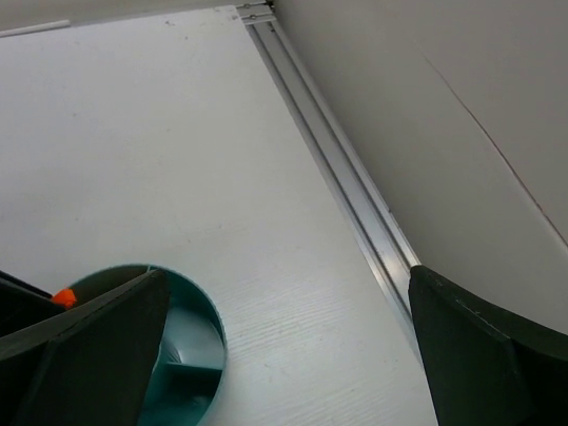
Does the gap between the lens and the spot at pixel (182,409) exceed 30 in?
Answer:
no
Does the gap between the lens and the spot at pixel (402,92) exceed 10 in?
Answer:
yes
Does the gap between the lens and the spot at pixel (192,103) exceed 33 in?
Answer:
no
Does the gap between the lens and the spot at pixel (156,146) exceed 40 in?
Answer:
no
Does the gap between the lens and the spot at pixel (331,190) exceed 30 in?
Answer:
no
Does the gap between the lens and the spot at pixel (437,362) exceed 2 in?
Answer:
yes
